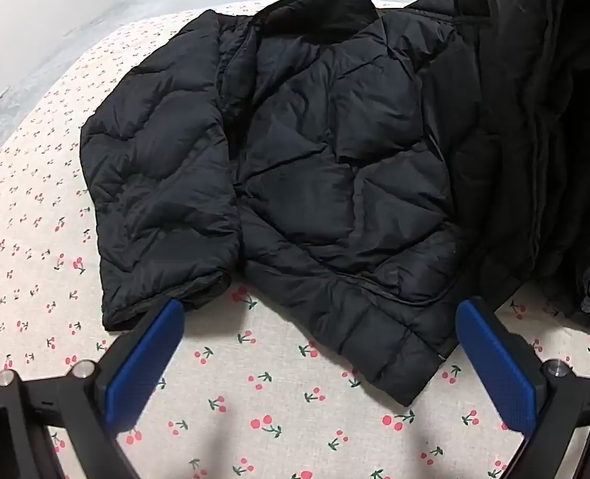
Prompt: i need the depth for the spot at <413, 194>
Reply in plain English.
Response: 218mm.

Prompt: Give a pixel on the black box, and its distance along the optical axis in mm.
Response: I don't see any black box in this image.

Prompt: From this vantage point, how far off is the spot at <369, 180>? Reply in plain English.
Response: About 232mm.

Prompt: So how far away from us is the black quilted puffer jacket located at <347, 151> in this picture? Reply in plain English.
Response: Close to 236mm.

